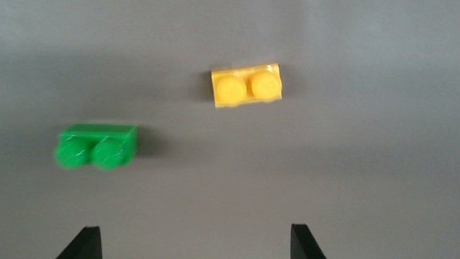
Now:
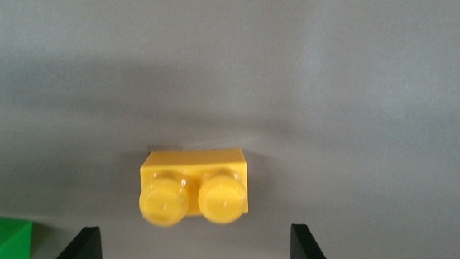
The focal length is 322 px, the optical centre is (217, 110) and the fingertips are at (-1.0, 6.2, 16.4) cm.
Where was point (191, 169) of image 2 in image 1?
[242, 72]
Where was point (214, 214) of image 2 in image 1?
[263, 95]
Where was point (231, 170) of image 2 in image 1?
[267, 70]
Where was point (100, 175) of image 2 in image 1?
[179, 90]
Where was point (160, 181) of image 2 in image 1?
[226, 78]
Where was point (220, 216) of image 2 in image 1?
[266, 96]
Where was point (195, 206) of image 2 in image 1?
[250, 92]
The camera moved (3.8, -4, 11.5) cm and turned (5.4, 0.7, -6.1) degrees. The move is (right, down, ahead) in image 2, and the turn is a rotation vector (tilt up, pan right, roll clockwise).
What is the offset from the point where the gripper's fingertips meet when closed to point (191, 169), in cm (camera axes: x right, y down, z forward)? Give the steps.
Match in image 1: (242, 72)
Lens distortion: small
Without the rotation = (242, 72) rotated by (-5.4, -0.7, 6.1) degrees = (240, 105)
Shift in y = 105 - 169 = -64 px
Pixels from centre = 105 - 110 = -5 px
Depth = (focal length * move down - pixels from centre * move ahead) / shift = (322 * (-4) - (-5) * 11.5) / (-64) = (-1288 - (-57.5)) / (-64) = -1230.5 / (-64) = 19.2 cm
Right of the camera = (x - centre x) * depth / focal length = (191 - 217) * 19.2 / 322 = -1.6 cm
Down from the camera = (y - centre y) * depth / focal length = (169 - 110) * 19.2 / 322 = 3.5 cm
From the fingertips = (right, down, depth) - fingertips = (-1.6, 3.5, 19.2) - (-1.0, 6.2, 16.4) = (-0.6, -2.7, 2.8) cm
Between the fingers? no
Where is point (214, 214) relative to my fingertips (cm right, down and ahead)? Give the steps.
Match in image 1: (263, 95)
Lens distortion: small
Without the rotation = (263, 95) rotated by (-5.4, -0.7, 6.1) degrees = (259, 130)
Shift in y = 130 - 214 = -84 px
Pixels from centre = 130 - 110 = 20 px
Depth = (focal length * move down - pixels from centre * move ahead) / shift = (322 * (-4) - 20 * 11.5) / (-84) = (-1288 - 230) / (-84) = -1518 / (-84) = 18.1 cm
Right of the camera = (x - centre x) * depth / focal length = (214 - 217) * 18.1 / 322 = -0.2 cm
Down from the camera = (y - centre y) * depth / focal length = (214 - 110) * 18.1 / 322 = 5.8 cm
From the fingertips = (right, down, depth) - fingertips = (-0.2, 5.8, 18.1) - (-1.0, 6.2, 16.4) = (0.8, -0.4, 1.7) cm
Between the fingers? no
